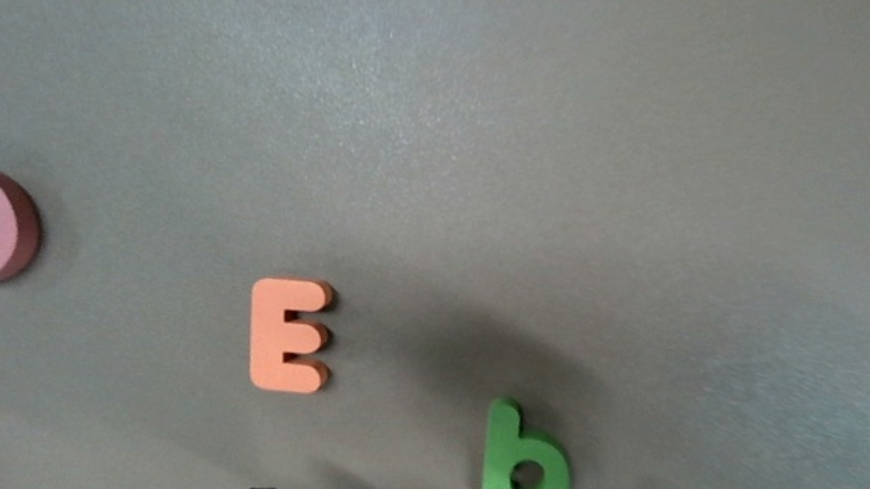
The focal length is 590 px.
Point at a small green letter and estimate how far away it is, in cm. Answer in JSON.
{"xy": [512, 445], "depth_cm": 17.1}
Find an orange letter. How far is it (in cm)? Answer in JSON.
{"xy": [280, 338], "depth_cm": 16.8}
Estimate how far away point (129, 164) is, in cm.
17.0
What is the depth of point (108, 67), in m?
0.166
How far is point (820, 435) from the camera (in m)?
0.176
